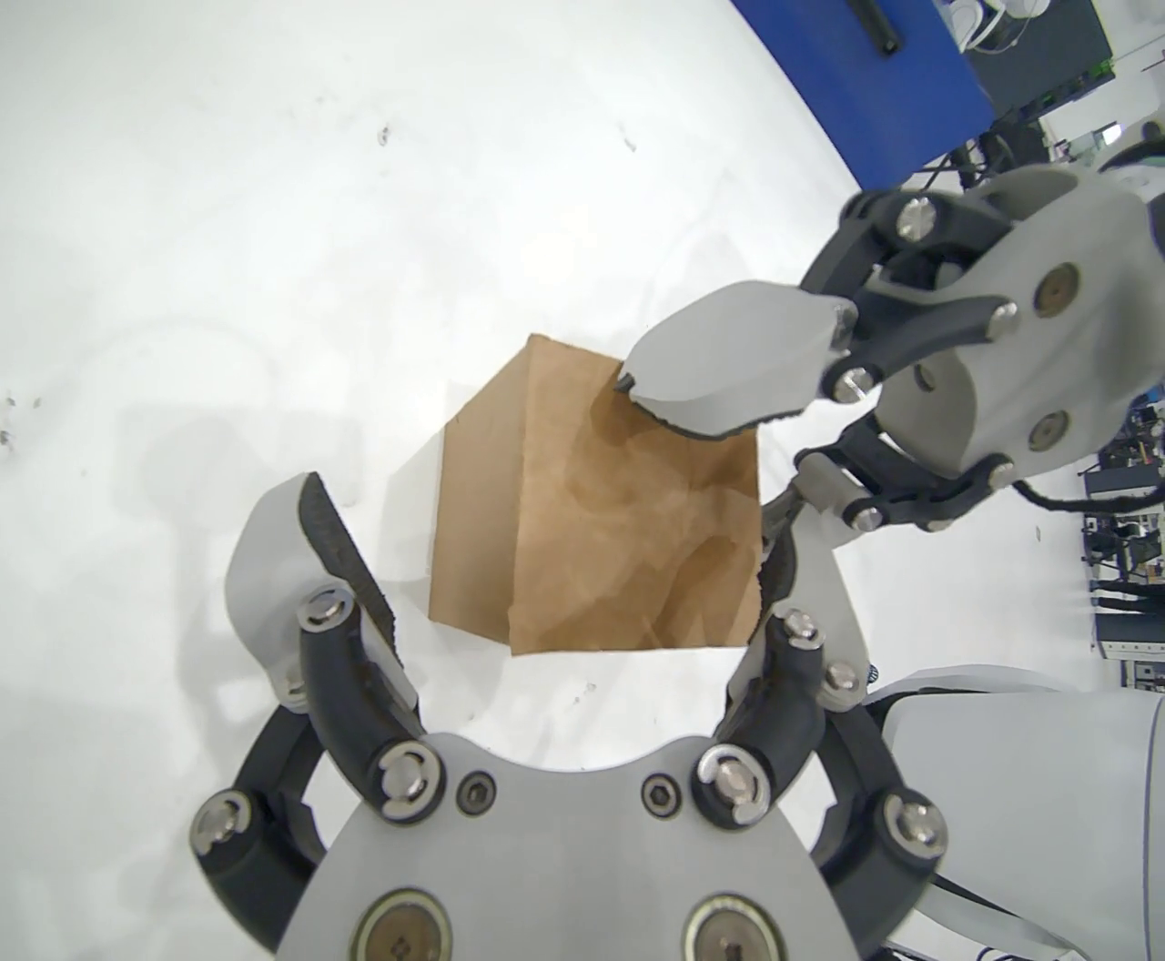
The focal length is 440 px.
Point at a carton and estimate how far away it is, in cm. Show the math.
Position in the image: (619, 509)
Opposite edges: (592, 651), (601, 354)
Span in the image = sqrt((601 - 592)**2 + (651 - 354)**2) = 297 px
Real span ~ 7.6 cm
Distance = focal length * real span / span in the image = 440 * 7.6 / 297 = 11.3 cm
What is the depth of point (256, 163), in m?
0.155
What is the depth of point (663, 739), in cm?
21.5
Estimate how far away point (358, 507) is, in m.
0.158
